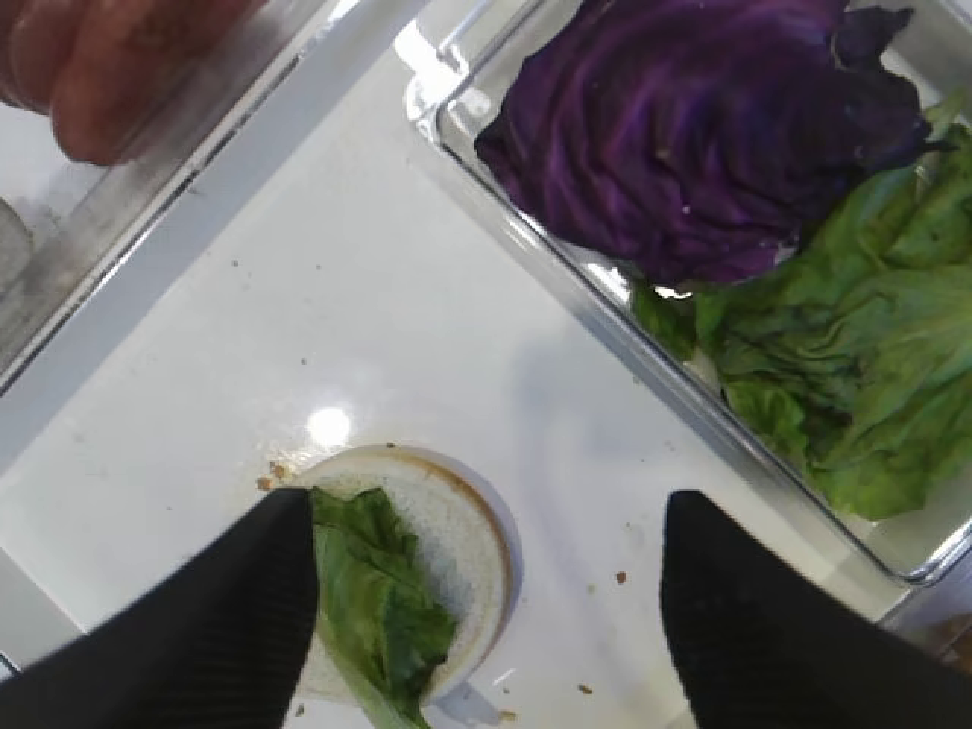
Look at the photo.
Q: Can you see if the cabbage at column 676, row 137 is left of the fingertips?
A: no
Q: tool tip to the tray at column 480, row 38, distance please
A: ~193 mm
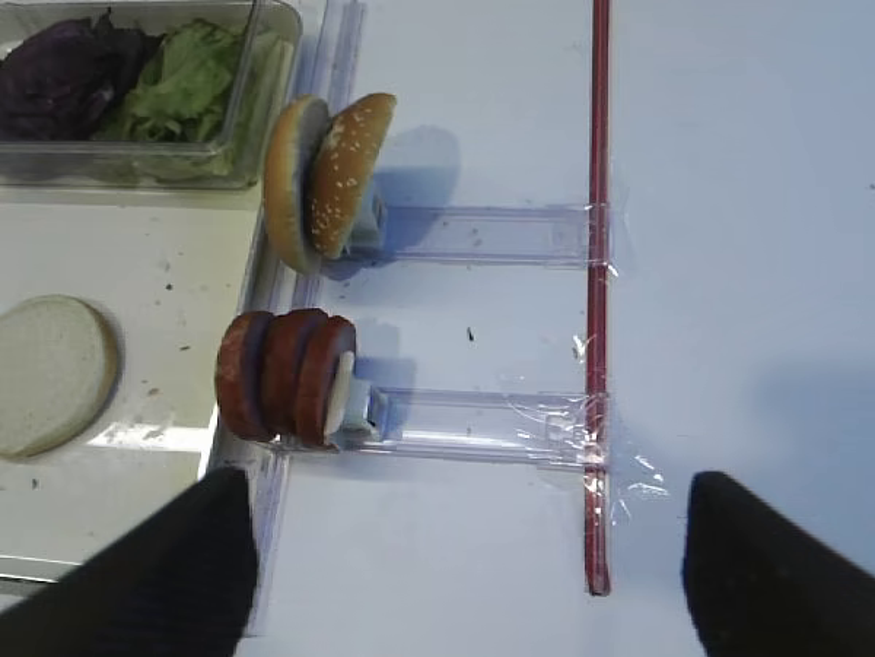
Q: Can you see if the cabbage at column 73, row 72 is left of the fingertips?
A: yes
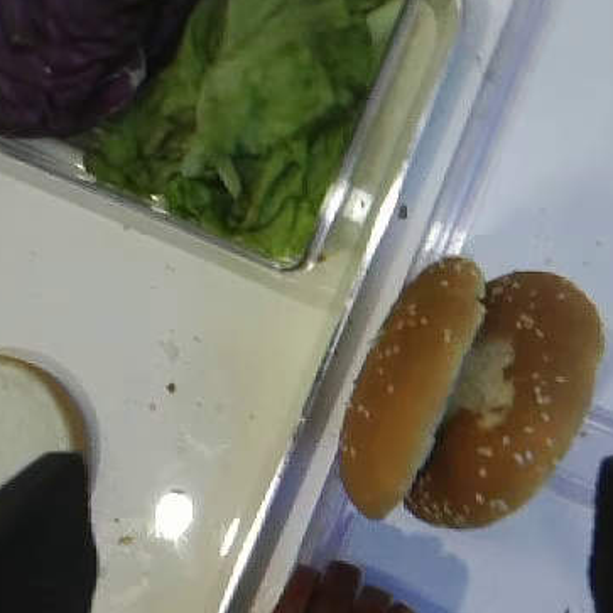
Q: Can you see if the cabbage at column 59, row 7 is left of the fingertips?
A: yes
